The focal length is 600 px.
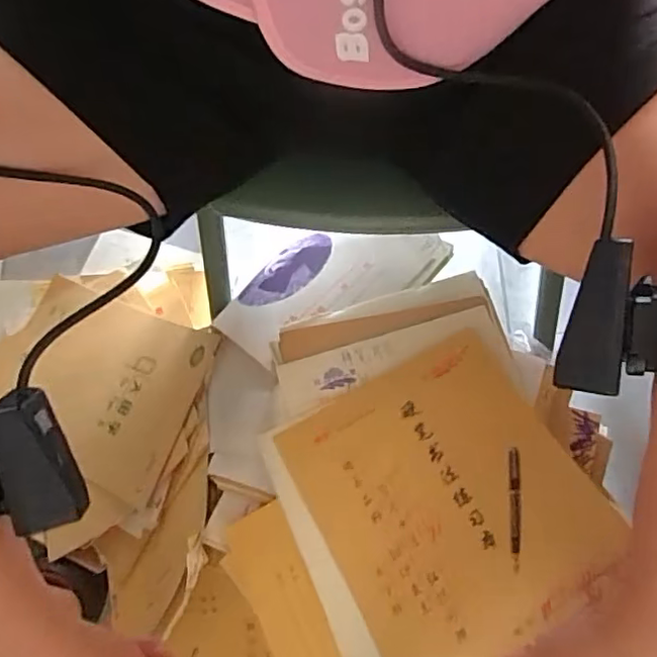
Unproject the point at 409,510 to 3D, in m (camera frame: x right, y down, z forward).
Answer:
(0.063, 0.140, 0.454)

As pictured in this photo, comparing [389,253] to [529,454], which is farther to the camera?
[389,253]

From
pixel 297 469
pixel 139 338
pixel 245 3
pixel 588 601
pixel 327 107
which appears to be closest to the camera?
pixel 245 3

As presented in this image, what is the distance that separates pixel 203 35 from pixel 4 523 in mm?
310

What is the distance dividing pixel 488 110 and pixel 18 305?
1.957 ft

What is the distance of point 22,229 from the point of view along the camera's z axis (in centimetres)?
36.1

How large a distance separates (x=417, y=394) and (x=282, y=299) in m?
0.17

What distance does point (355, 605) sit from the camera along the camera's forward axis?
0.43m

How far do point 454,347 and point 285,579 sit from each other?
22.8 centimetres

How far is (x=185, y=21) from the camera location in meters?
0.40

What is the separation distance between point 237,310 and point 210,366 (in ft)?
0.22

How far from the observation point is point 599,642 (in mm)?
266

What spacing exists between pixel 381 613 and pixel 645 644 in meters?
0.21

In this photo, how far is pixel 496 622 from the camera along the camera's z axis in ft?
1.25

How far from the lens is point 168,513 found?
1.887ft

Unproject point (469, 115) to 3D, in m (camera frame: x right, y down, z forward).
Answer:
(0.093, -0.139, 0.393)

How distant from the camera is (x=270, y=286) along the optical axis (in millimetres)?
600

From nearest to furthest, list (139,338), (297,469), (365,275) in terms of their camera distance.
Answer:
(297,469) → (365,275) → (139,338)

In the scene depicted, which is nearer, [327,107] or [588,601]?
[588,601]

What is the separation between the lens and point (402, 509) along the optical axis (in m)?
0.46

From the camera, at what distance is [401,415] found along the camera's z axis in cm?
48.2

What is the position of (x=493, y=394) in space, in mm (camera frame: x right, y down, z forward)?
(135, 54, 479)

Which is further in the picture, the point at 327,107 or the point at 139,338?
the point at 139,338
